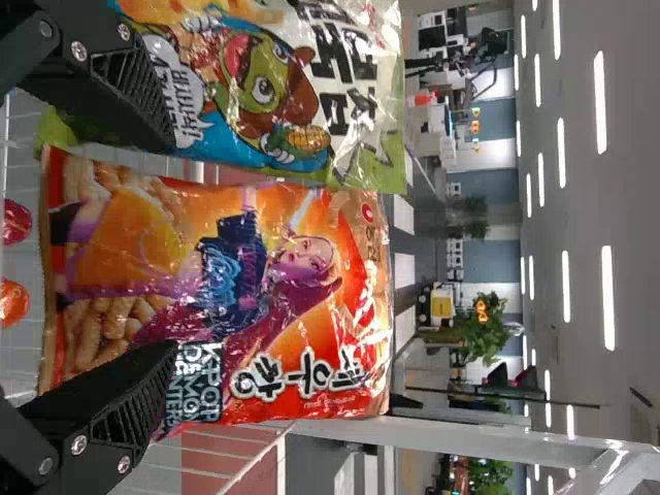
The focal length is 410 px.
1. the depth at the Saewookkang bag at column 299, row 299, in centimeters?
about 25.1cm
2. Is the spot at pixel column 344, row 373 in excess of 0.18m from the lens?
yes
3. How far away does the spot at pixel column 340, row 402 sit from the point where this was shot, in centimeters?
about 26.7cm
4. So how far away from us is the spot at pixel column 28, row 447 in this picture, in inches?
about 3.0in
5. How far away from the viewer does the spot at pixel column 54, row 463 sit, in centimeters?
about 8.1cm
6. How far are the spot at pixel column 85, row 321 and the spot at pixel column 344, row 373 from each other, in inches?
about 6.0in
